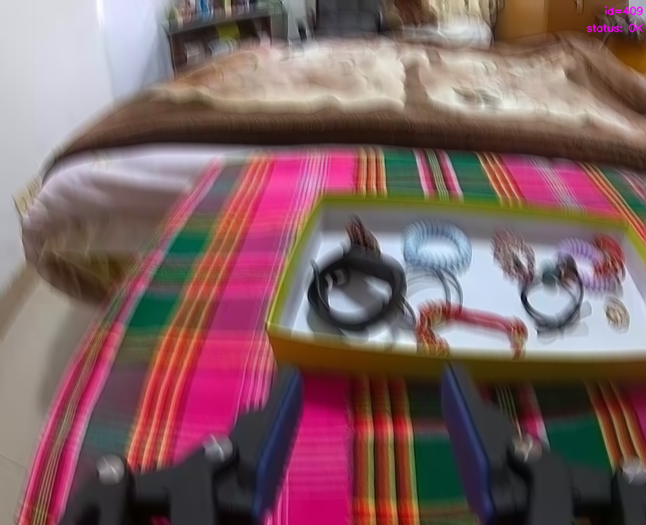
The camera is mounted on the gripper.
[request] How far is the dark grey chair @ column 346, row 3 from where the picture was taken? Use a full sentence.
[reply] The scene depth at the dark grey chair @ column 346, row 3 is 2010 millimeters.
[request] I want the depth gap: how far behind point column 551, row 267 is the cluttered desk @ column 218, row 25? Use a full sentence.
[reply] From the viewpoint, the cluttered desk @ column 218, row 25 is farther than point column 551, row 267 by approximately 1840 millimeters.
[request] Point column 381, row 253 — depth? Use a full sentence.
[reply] Along the camera's viewing axis, point column 381, row 253 is 282 millimeters out.
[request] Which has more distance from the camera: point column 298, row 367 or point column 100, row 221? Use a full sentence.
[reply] Of the two, point column 100, row 221 and point column 298, row 367, the farther is point column 100, row 221.
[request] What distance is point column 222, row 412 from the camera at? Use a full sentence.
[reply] Point column 222, row 412 lies at roughly 192 millimeters from the camera.
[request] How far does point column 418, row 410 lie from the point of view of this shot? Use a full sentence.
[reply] The range from the camera to point column 418, row 410 is 184 millimeters.
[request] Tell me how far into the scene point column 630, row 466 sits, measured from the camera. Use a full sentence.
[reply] The camera's distance to point column 630, row 466 comes out to 52 millimeters.
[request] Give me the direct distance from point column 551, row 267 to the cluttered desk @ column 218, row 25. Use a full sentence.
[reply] Measured in 3D, the distance from point column 551, row 267 to the cluttered desk @ column 218, row 25 is 2593 millimeters.
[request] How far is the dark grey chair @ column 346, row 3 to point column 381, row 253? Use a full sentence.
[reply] The distance of the dark grey chair @ column 346, row 3 from point column 381, row 253 is about 2406 millimeters.
